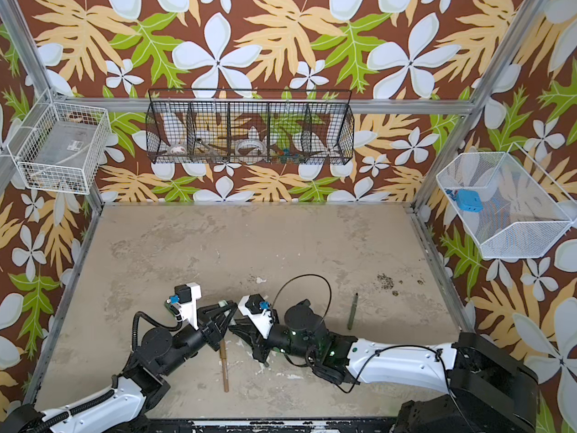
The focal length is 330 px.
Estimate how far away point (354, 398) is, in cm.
82.3
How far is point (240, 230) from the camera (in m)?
1.151
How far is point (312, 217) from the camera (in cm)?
119.3
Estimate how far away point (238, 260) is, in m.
1.074
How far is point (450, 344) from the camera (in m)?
0.492
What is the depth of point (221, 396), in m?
0.825
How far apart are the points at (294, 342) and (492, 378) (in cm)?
30.5
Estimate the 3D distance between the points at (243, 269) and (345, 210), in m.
0.448
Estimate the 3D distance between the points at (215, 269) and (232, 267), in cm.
5.5
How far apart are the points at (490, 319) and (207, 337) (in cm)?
77.8
